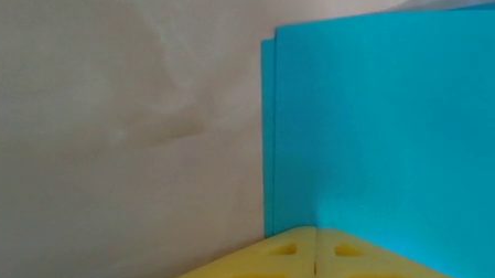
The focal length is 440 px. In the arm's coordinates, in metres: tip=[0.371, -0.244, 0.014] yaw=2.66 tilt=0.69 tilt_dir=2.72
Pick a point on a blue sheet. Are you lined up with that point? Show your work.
Blue sheet: at (436, 136)
Spot straight below the gripper: (312, 246)
Error right in the picture ≈ 0.027 m
Error up in the picture ≈ 0.022 m
Picture right, in the arm's axes = (cos(yaw), sin(yaw)) = (cos(2.66), sin(2.66)) = (-0.886, 0.463)
Picture up, in the arm's axes = (-sin(yaw), cos(yaw)) = (-0.463, -0.886)
Move = error right × picture right + error up × picture up = 0.027 × (-0.886, 0.463) + 0.022 × (-0.463, -0.886) = (-0.034, -0.007) m
Target = tip + move = (0.371, -0.244) + (-0.034, -0.007) = (0.337, -0.251) m
Length of the move = √((-0.034)² + (-0.007)²) = 0.035 m
Lined up (within 0.02 m)? 0.035 ≥ 0.02, so no
